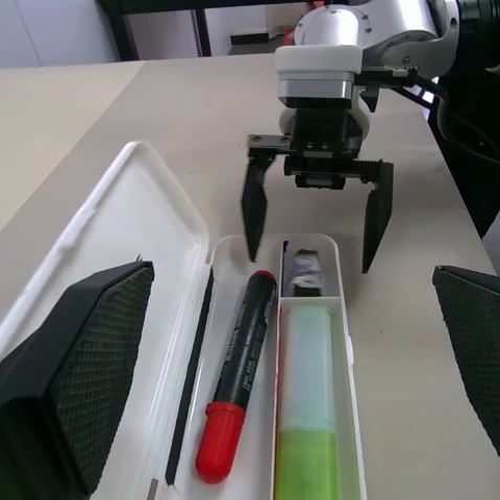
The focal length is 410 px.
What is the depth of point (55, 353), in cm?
6.0
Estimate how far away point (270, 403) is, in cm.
22.7
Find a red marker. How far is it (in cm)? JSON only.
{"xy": [227, 408], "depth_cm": 21.1}
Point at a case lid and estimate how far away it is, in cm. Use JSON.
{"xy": [139, 214], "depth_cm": 22.6}
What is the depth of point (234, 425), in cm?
20.8
